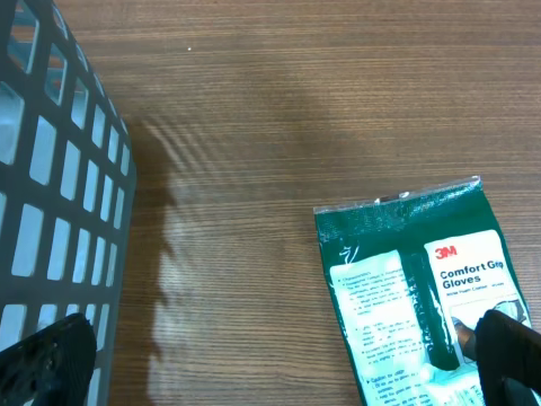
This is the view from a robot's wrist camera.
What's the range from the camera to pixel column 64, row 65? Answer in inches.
6.7 inches
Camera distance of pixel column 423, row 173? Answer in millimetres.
290 millimetres
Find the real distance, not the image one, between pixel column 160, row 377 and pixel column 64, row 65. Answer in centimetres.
20.5 centimetres
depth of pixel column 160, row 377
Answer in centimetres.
25.8 centimetres
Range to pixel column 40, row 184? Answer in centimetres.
15.3 centimetres
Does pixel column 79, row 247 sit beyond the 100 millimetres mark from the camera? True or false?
True
